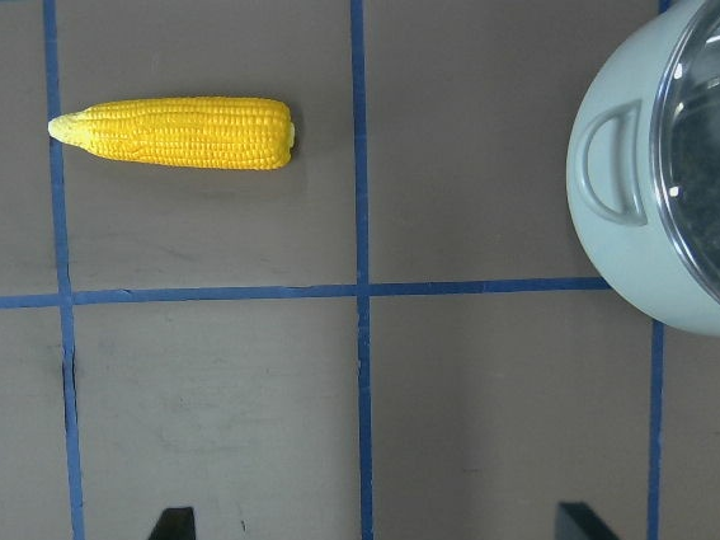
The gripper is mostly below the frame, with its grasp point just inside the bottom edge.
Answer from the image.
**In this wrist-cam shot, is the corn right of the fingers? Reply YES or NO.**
NO

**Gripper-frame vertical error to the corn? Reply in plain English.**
Moving 15.4 centimeters up aligns it.

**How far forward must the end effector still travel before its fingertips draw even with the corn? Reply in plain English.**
Estimated 27.7 centimeters.

